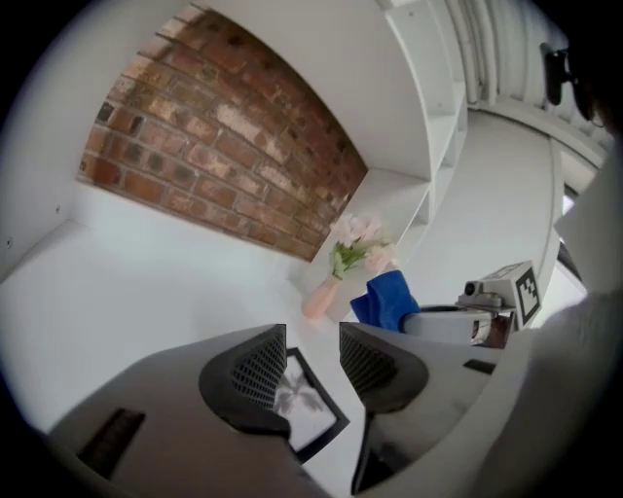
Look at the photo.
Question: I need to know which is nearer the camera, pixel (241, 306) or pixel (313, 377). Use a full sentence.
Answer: Between pixel (241, 306) and pixel (313, 377), the one that comes first in depth is pixel (313, 377).

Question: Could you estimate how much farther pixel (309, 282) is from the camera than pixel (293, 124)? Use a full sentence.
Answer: Along the depth axis, pixel (309, 282) lies beyond pixel (293, 124) by 18.3 cm.

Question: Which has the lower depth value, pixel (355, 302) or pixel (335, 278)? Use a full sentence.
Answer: Between pixel (355, 302) and pixel (335, 278), the one that comes first in depth is pixel (355, 302).

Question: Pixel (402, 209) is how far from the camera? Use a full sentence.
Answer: The depth of pixel (402, 209) is 38.3 cm.

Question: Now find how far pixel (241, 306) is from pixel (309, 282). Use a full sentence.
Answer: Measured in 3D, the distance from pixel (309, 282) to pixel (241, 306) is 29.7 cm.

